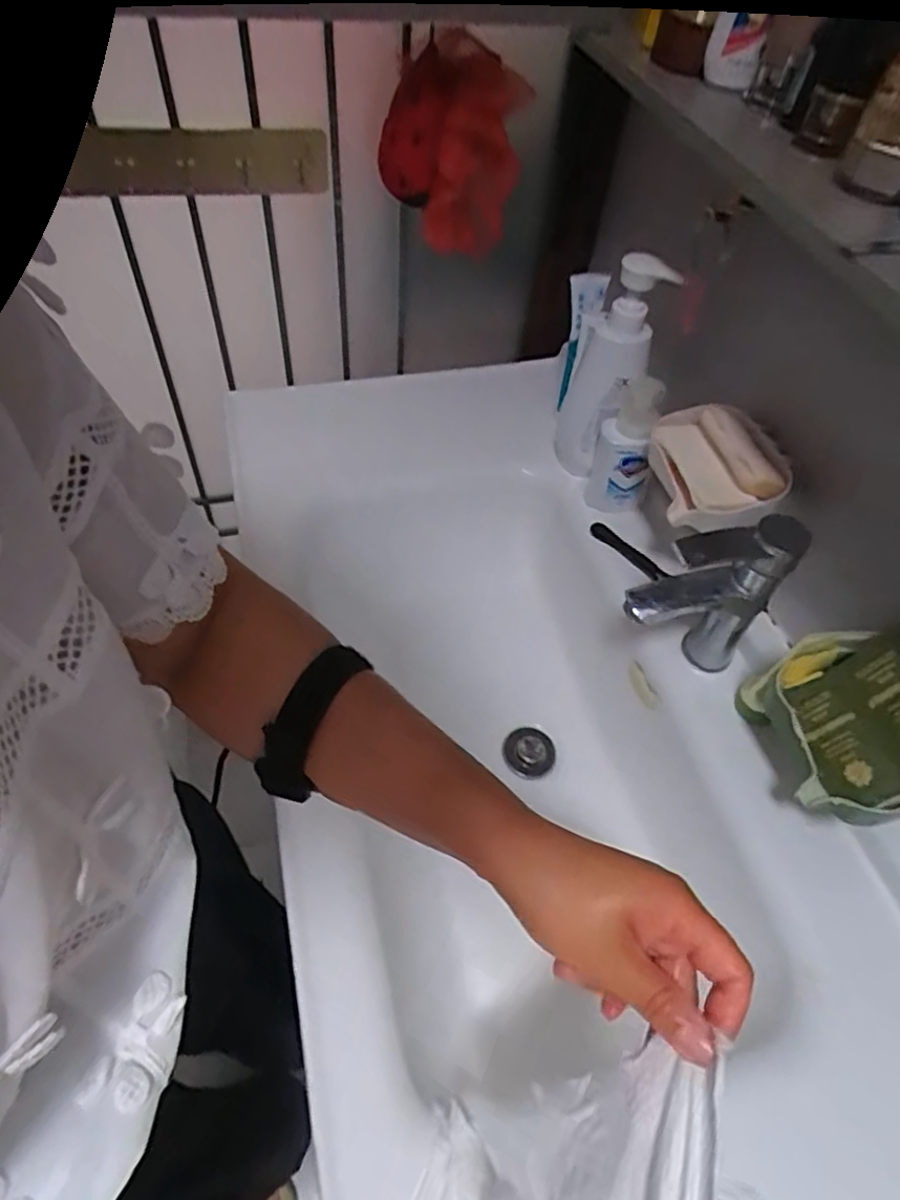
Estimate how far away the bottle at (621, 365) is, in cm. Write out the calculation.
Edges: (655, 256), (565, 469)
Real size ≈ 24.5 cm
Size in the image = sqrt((655 - 565)^2 + (469 - 256)^2) = 231 px
Focal length ≈ 670 px
Distance from the camera = focal length * real size / size in the image = 670 * 24.5 / 231 = 71.1 cm
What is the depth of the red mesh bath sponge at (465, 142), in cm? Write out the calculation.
Edges: (483, 44), (423, 240)
Real size ≈ 20.0 cm
Size in the image = sqrt((483 - 423)^2 + (240 - 44)^2) = 205 px
Distance from the camera = focal length * real size / size in the image = 670 * 20.0 / 205 = 65.4 cm
